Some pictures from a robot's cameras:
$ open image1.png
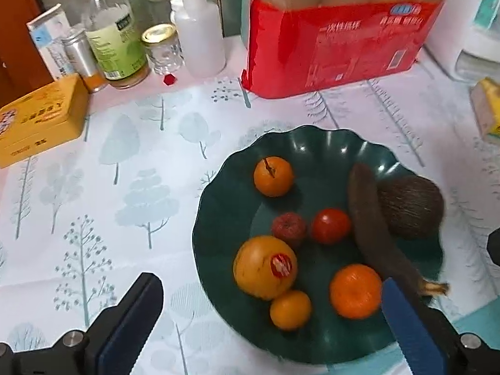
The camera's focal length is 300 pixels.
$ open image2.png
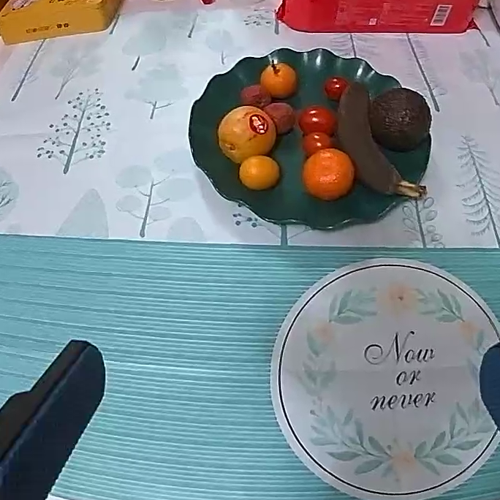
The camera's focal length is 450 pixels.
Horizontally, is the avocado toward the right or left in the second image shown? right
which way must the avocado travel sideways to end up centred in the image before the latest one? left
